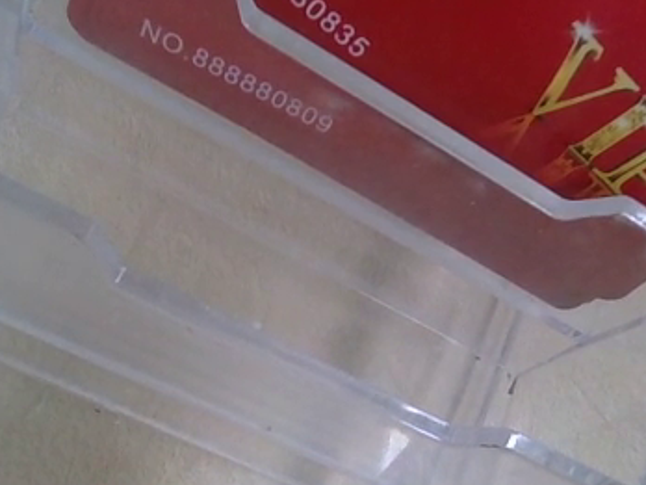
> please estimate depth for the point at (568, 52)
Somewhere near 8.6 cm.
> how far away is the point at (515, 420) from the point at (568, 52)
approx 8.7 cm
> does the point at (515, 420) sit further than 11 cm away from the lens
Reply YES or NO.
YES.
